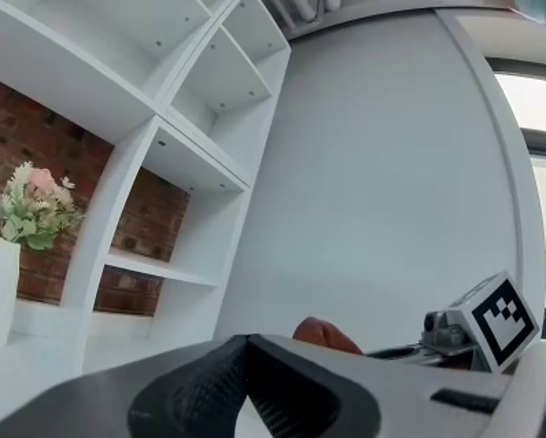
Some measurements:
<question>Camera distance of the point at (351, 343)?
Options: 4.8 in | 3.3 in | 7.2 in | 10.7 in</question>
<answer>7.2 in</answer>
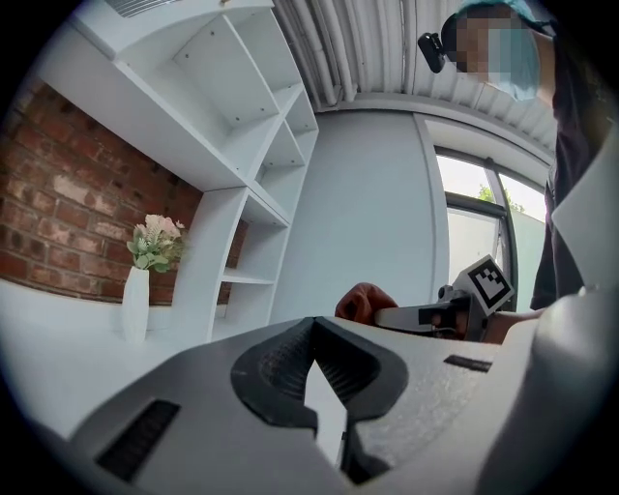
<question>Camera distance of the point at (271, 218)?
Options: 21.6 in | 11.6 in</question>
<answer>21.6 in</answer>
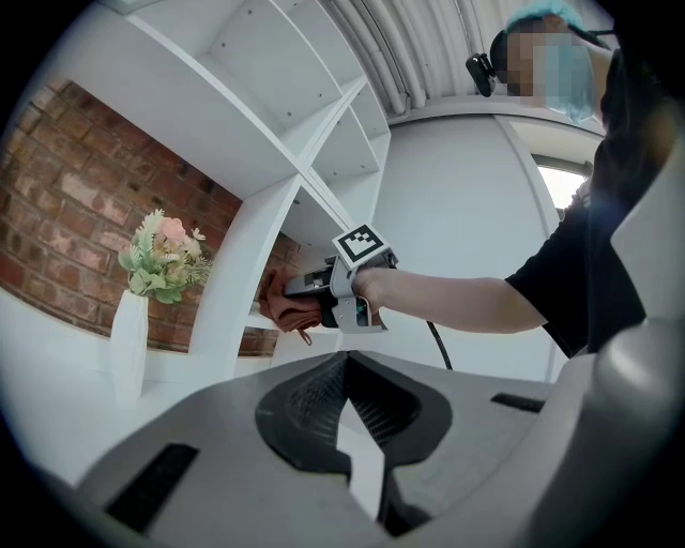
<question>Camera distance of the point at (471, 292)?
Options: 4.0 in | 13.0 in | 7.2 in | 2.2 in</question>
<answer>7.2 in</answer>
